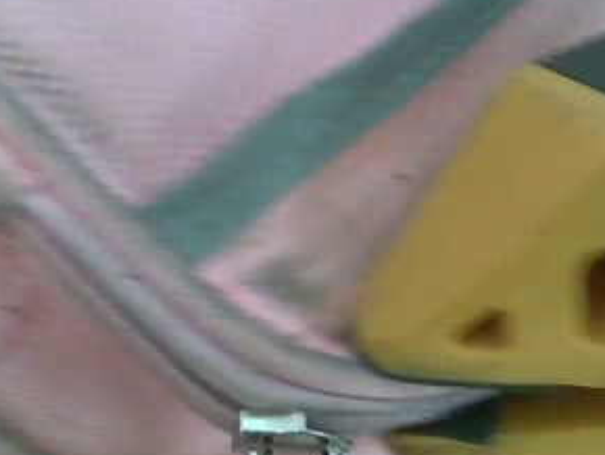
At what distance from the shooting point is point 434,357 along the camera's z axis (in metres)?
0.086

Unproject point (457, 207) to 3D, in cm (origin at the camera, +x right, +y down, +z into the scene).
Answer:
(1.7, -0.2, 9.2)

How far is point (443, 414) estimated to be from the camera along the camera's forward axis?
0.095 metres

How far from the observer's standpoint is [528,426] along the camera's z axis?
9.0cm

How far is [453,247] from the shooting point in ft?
0.289

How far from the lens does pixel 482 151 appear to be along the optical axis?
0.093 meters

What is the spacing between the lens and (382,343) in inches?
3.53

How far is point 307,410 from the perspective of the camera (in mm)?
89

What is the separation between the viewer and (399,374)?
9.0cm

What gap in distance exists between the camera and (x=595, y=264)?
83 millimetres

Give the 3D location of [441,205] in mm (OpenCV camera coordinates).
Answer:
(16, -3, 95)

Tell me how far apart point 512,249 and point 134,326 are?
0.130 ft

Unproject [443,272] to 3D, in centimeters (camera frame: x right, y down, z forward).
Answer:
(1.5, 0.5, 8.7)
